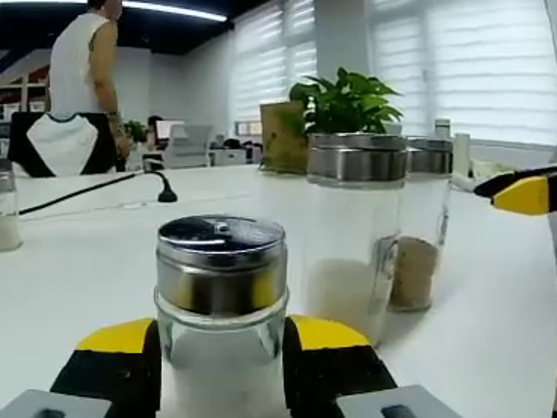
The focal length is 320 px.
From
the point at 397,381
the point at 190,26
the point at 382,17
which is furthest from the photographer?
the point at 190,26

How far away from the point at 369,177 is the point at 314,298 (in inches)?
2.73

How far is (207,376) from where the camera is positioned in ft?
0.311

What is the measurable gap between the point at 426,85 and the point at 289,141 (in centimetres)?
183.2

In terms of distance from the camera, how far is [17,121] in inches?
34.37

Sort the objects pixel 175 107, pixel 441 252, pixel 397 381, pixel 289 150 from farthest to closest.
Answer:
pixel 175 107, pixel 289 150, pixel 441 252, pixel 397 381

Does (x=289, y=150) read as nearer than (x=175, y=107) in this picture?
Yes

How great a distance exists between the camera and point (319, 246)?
6.41 inches

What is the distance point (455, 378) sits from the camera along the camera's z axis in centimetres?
13.7

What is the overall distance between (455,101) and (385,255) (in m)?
2.471

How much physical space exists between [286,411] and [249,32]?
442.8 centimetres

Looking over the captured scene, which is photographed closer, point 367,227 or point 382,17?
point 367,227

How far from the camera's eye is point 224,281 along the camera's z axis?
0.298ft

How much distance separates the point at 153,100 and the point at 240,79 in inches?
69.73

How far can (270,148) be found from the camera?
1088 mm

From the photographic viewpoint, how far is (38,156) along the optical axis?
94.3 cm

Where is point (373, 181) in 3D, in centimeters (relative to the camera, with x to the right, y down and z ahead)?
(4.6, -1.2, 14.7)

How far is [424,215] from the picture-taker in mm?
196

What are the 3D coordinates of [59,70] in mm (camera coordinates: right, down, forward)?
(-1155, -739, 1290)

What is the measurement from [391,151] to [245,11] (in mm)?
4494

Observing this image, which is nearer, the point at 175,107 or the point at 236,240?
the point at 236,240

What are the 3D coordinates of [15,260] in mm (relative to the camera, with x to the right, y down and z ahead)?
(-259, 60, 238)

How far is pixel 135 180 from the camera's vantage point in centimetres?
82.5
